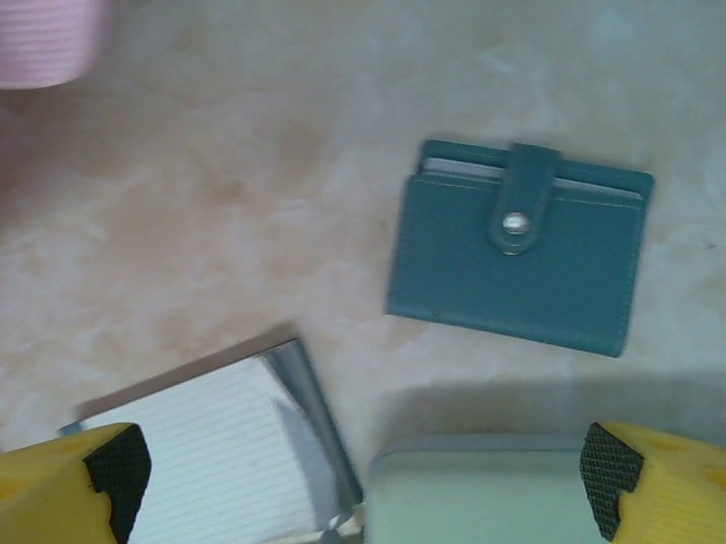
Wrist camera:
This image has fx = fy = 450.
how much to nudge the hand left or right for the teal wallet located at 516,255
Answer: 6.8cm to the right, more or less.
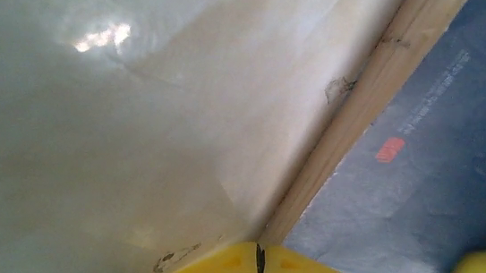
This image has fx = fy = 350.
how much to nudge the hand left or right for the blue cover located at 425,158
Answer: 4.1cm to the right, more or less.
